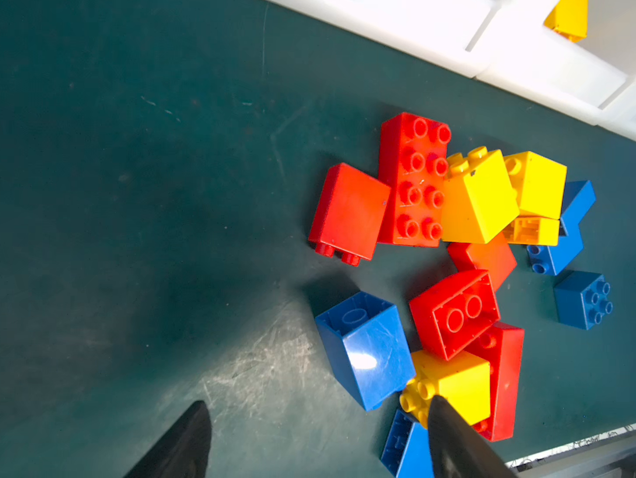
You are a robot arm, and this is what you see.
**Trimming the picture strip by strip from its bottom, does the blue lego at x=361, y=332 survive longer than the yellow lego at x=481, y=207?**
no

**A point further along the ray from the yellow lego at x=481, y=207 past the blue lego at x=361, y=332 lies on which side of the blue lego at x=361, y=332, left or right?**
left

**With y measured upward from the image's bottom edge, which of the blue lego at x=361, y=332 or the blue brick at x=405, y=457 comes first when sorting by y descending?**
the blue lego

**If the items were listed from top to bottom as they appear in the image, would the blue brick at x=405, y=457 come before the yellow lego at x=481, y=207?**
no

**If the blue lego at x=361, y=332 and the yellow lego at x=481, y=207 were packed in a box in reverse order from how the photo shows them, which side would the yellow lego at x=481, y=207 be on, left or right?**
left

